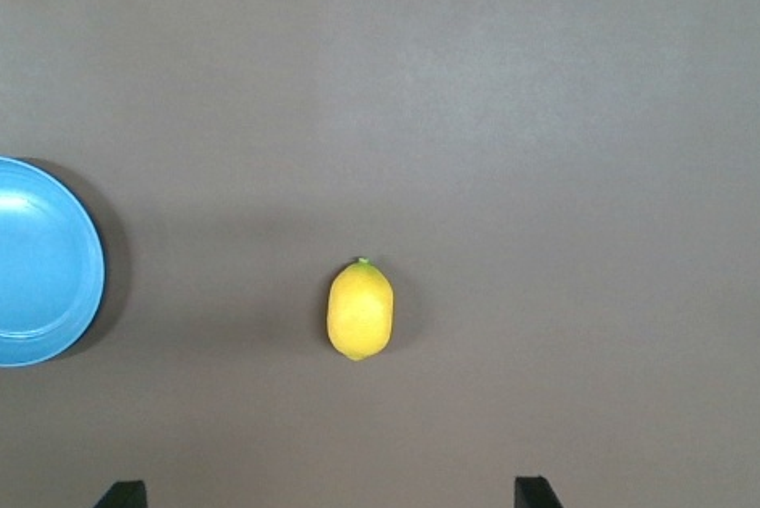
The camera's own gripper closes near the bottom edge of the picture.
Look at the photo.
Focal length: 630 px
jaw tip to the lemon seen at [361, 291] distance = 0.386 metres
